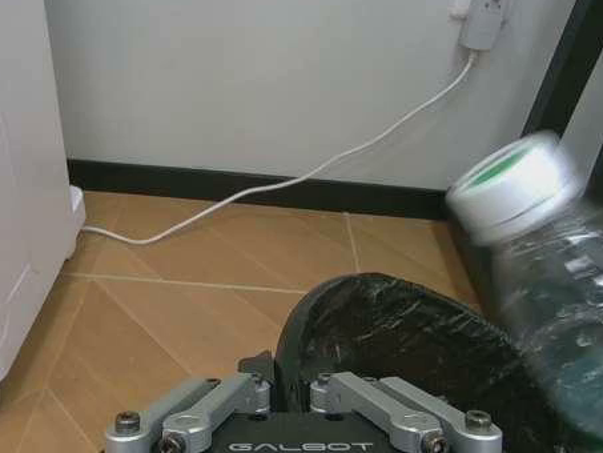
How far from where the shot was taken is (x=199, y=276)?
778mm

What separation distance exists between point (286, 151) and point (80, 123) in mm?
354

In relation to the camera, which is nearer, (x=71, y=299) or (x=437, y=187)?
(x=71, y=299)

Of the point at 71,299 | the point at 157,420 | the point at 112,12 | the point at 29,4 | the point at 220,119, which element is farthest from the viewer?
the point at 220,119

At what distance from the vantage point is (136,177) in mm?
919

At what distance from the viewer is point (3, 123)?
473 millimetres

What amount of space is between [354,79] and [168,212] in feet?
1.251

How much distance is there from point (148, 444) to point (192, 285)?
61.9 centimetres

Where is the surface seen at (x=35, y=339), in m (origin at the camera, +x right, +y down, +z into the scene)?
(-0.336, 0.142, 0.633)

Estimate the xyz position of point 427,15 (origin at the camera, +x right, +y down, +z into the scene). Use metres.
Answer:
(0.185, -0.310, 0.800)

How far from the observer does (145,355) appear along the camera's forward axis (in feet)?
2.099

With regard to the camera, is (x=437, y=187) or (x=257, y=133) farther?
(x=437, y=187)

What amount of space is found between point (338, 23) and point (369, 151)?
0.723 ft

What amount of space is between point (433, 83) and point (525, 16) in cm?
15.4

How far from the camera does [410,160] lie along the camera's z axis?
0.935 meters

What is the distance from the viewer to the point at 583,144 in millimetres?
930

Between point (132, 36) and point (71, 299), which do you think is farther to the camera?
point (132, 36)

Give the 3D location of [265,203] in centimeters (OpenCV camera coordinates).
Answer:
(-6.6, -4.2, 96.0)

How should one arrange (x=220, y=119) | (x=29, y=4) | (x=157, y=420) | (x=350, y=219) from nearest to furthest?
(x=157, y=420) → (x=29, y=4) → (x=220, y=119) → (x=350, y=219)

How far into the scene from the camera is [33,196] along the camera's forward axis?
56.0cm

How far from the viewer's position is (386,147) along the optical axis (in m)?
0.918

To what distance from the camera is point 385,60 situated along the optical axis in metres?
0.835

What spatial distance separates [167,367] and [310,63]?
1.656 feet
